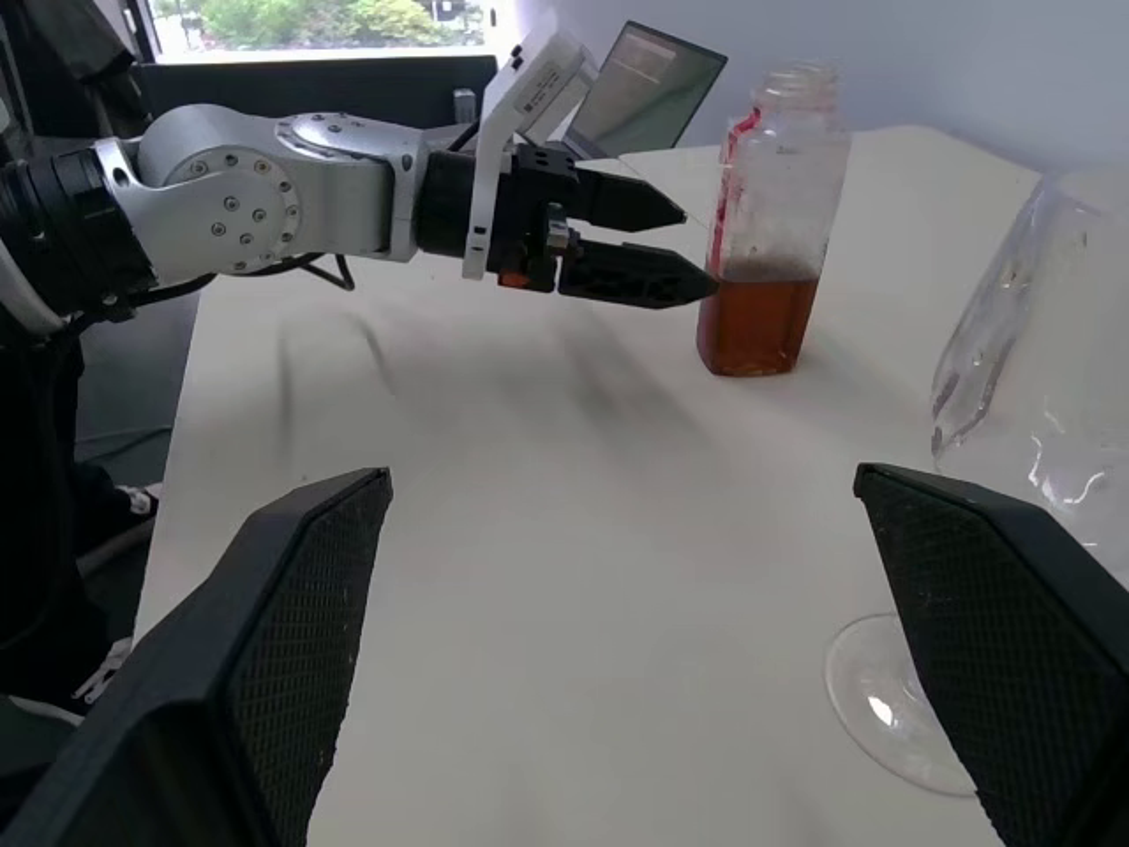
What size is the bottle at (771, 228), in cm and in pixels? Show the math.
Real size ≈ 15.6 cm
Edges: (740, 375), (807, 65)
Apparent size = sqrt((807 - 740)^2 + (375 - 65)^2) = 317 px
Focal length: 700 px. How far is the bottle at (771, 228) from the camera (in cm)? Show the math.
Distance from the camera = focal length * real size / apparent size = 700 * 15.6 / 317 = 34.4 cm
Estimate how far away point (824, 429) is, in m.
0.35
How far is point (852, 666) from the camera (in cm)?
24.5
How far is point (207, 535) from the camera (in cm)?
29.4
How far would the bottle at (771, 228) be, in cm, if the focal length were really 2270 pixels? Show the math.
Distance from the camera = focal length * real size / apparent size = 2270 * 15.6 / 317 = 111.7 cm
